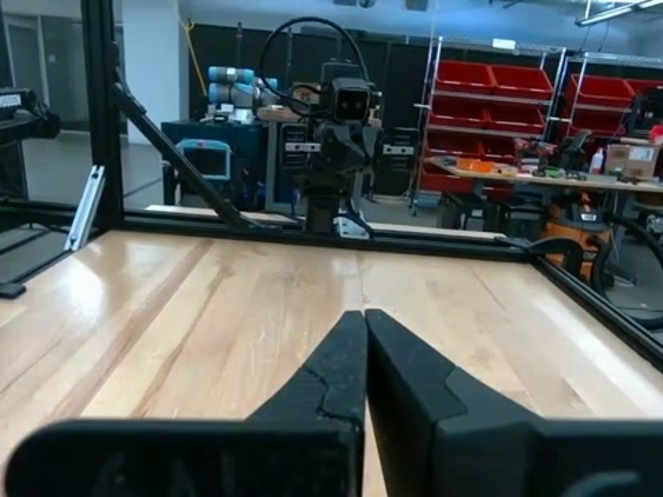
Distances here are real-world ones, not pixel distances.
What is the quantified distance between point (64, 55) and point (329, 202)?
148.28 inches

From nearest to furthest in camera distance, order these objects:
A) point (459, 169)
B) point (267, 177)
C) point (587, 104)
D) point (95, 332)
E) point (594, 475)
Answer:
point (594, 475) < point (95, 332) < point (267, 177) < point (459, 169) < point (587, 104)

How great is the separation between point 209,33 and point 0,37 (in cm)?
153.3

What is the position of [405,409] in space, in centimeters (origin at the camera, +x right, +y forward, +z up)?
(1.2, 7.2, -2.6)

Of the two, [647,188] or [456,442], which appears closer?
[456,442]

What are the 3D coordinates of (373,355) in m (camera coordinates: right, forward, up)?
(0.008, 0.086, -0.021)

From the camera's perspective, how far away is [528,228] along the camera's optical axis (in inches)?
111.63

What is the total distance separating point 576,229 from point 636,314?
1.871ft

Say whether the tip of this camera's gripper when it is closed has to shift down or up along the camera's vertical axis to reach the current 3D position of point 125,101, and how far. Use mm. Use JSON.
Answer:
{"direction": "up", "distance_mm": 241}

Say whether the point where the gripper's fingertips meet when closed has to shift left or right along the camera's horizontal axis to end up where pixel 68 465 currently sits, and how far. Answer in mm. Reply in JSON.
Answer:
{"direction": "left", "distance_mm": 28}

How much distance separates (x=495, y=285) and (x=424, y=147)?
3.08 m

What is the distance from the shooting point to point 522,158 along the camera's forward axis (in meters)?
3.09

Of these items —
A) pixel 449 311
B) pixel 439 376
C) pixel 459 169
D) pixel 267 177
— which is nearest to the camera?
pixel 439 376

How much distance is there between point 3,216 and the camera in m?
0.73

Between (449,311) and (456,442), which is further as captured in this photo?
(449,311)

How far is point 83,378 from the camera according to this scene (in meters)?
0.36

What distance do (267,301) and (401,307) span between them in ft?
0.53

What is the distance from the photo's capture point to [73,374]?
0.36m

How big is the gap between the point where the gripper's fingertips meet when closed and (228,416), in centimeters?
26.7

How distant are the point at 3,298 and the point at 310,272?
36.4 cm

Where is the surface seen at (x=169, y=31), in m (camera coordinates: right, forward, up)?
(-1.443, 3.911, 1.933)

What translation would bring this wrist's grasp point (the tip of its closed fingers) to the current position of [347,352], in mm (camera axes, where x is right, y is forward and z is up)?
(-4, -30, 1)

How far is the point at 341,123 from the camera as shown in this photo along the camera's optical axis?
568 millimetres

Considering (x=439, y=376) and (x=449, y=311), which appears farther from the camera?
(x=449, y=311)

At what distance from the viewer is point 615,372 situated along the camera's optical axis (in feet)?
1.47

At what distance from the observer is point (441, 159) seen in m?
3.35

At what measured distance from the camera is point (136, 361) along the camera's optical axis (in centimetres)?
39.2
